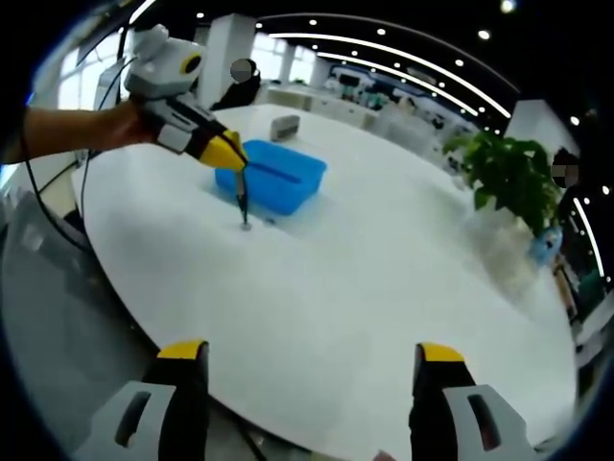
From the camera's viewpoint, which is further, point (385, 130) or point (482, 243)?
point (385, 130)

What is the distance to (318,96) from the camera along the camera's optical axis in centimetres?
236.7

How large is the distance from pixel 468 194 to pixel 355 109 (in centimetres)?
220.1

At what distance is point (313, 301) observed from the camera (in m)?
0.208

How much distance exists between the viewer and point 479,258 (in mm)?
351

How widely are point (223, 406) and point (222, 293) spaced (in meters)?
0.113

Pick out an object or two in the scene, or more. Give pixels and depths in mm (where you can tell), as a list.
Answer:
- container [279,177]
- tweezers [241,201]: 231 mm
- washer [247,228]: 261 mm

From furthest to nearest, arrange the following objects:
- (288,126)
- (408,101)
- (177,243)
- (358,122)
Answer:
(408,101) > (358,122) > (288,126) > (177,243)

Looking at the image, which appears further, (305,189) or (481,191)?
(481,191)

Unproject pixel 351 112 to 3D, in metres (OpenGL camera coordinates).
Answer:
(0.563, 1.755, -2.277)

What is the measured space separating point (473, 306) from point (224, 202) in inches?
17.41

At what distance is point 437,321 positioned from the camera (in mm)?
217

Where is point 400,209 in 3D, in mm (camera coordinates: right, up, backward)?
(191, 71, -393)

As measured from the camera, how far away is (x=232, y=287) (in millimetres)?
197

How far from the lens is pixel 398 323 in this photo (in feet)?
0.679

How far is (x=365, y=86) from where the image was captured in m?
3.751

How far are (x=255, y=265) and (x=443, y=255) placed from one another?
1.070 ft

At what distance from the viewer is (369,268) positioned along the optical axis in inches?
10.17
